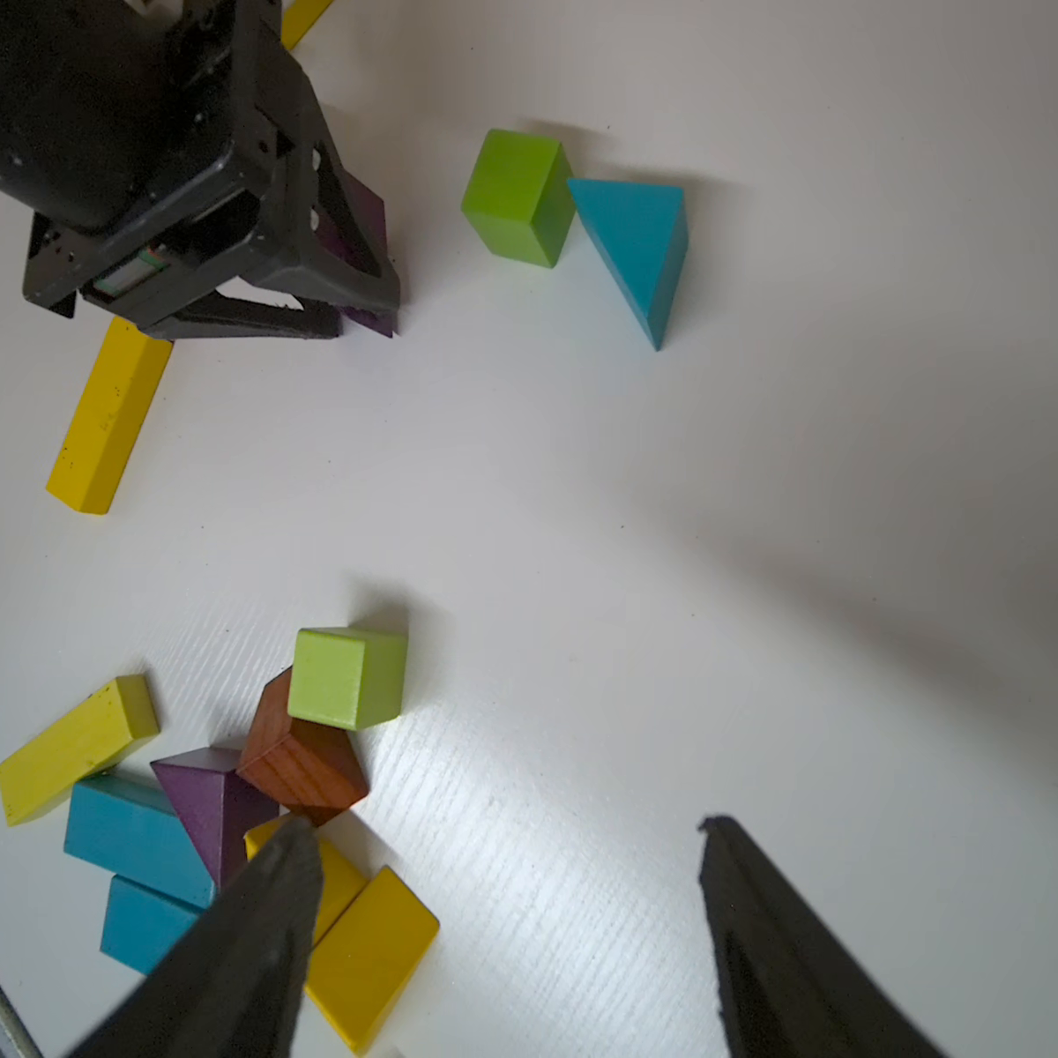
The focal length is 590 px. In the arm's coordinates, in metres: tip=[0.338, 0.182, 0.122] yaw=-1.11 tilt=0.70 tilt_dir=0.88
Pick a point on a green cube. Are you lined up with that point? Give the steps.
Green cube: at (517, 204)
Where the gripper would land if lowered straight down: (603, 738)
Error right in the picture ≈ -0.022 m
Error up in the picture ≈ 0.170 m
Picture right, in the arm's axes = (cos(yaw), sin(yaw)) = (cos(-1.11), sin(-1.11)) = (0.445, -0.896)
Picture up, in the arm's axes = (-sin(yaw), cos(yaw)) = (0.896, 0.445)
Move = error right · picture right + error up · picture up = -0.022 · (0.445, -0.896) + 0.170 · (0.896, 0.445) = (0.143, 0.095) m
Goal = tip + move = (0.338, 0.182) + (0.143, 0.095) = (0.481, 0.277) m
Distance to move = √(0.143² + 0.095²) = 0.172 m
Lined up (within 0.02 m)? 0.172 ≥ 0.02, so no
